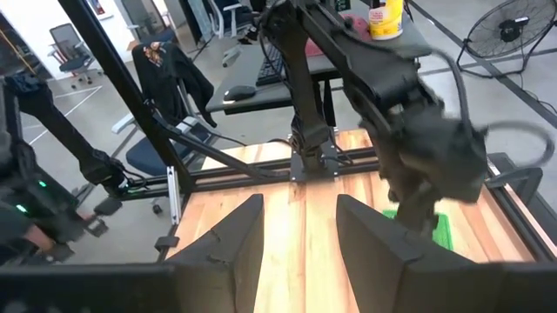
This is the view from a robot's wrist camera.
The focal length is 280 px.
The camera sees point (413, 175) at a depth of 35.2 cm.
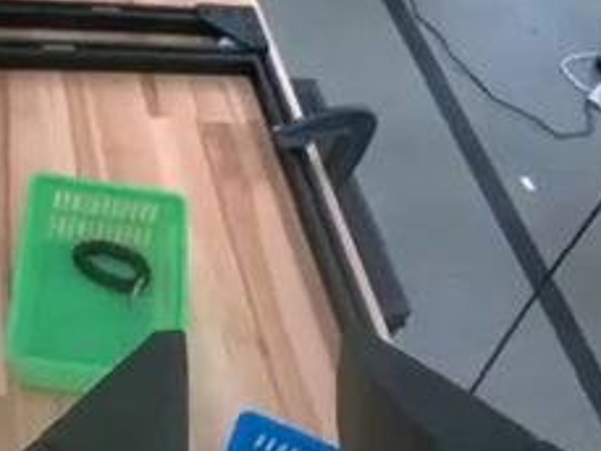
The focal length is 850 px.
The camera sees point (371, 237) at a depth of 119.4 cm.
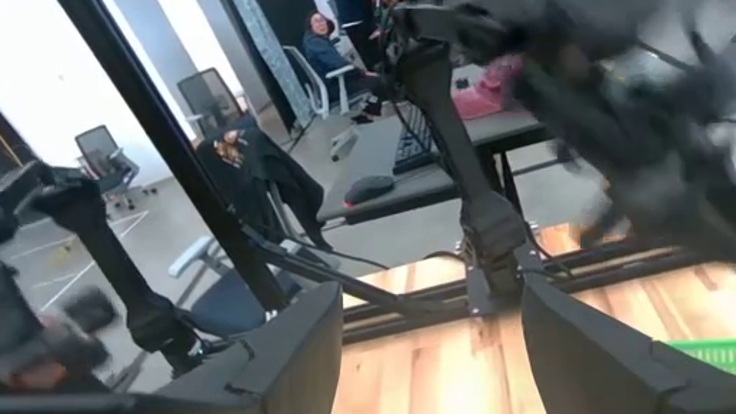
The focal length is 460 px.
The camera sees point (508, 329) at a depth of 67.1 cm.
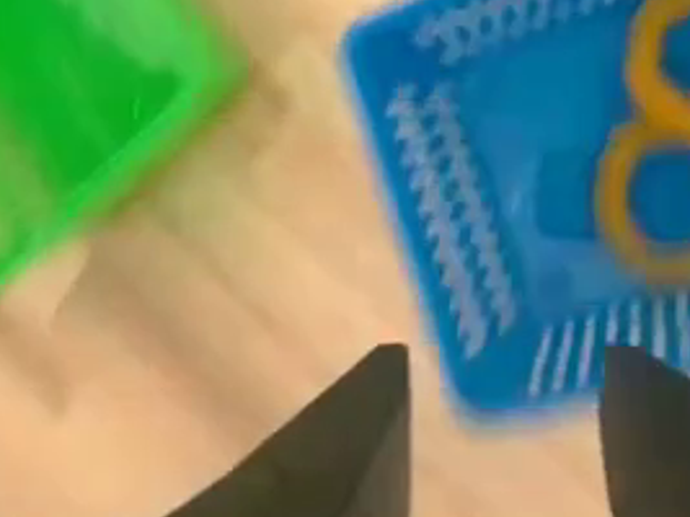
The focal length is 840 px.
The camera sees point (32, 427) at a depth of 35.7 cm.
